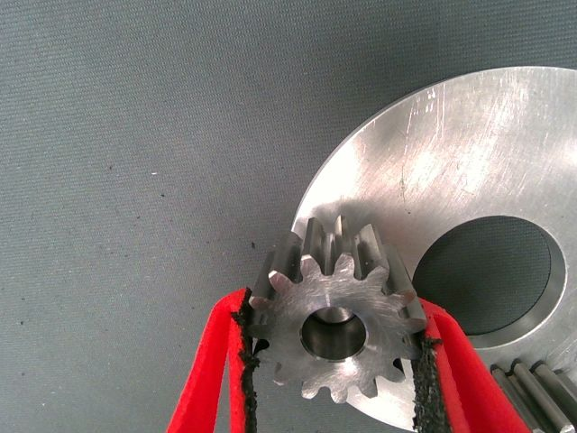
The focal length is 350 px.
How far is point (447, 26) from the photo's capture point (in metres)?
0.098

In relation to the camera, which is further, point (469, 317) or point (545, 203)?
point (469, 317)

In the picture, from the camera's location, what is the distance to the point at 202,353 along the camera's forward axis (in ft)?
0.235

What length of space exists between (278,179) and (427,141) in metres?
0.047

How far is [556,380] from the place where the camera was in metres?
0.114

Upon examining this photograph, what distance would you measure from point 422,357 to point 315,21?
9.2 cm

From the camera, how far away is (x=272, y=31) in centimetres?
10.0

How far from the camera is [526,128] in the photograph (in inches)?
3.86

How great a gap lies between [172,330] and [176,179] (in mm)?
60

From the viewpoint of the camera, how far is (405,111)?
0.322 ft

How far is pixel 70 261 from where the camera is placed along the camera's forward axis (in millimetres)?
127

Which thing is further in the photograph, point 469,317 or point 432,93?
point 469,317

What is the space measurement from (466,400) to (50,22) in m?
0.143

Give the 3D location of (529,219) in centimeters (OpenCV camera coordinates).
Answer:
(7.2, 0.0, 10.7)

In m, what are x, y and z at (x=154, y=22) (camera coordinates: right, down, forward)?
(-0.040, -0.057, 0.100)

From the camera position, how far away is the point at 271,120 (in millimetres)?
108

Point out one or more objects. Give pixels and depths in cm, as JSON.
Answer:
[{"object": "small silvery toothed metal gear", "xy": [335, 320], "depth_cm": 9.1}]

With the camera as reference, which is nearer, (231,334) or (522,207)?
(231,334)
